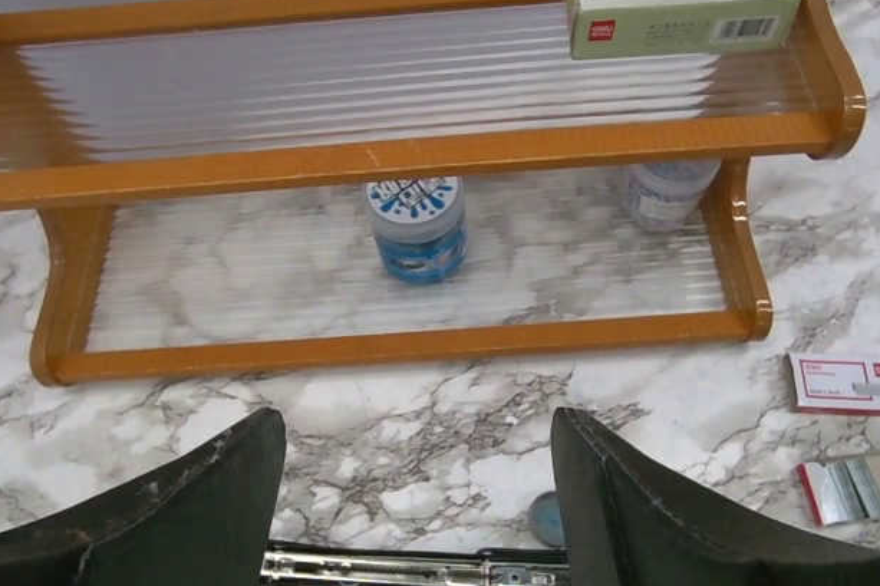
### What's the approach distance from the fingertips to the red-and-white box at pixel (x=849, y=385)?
6.1 inches.

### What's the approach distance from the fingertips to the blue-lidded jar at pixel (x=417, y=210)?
9.1 inches.

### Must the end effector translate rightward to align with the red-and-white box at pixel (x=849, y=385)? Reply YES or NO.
YES.

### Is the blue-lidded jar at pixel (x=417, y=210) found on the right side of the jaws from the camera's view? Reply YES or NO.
NO.

